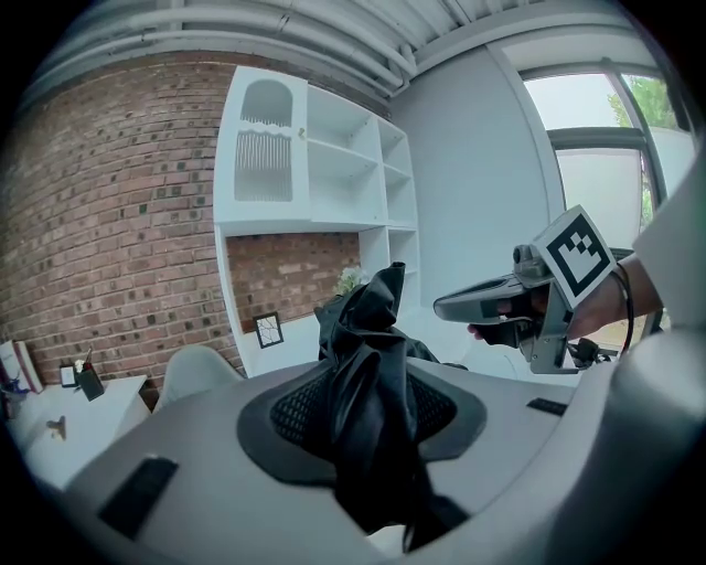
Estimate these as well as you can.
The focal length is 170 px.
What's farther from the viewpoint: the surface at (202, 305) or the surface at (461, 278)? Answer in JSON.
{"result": "surface at (461, 278)"}
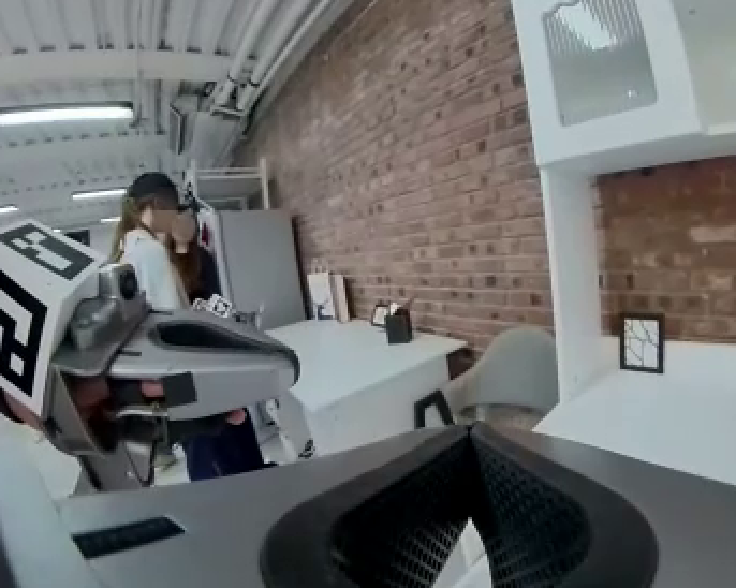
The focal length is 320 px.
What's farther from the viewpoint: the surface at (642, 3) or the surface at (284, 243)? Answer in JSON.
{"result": "surface at (284, 243)"}
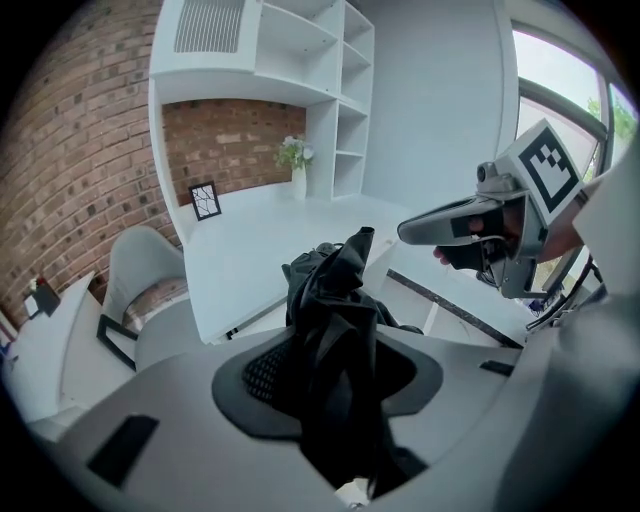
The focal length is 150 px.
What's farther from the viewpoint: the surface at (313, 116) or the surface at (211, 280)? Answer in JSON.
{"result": "surface at (313, 116)"}
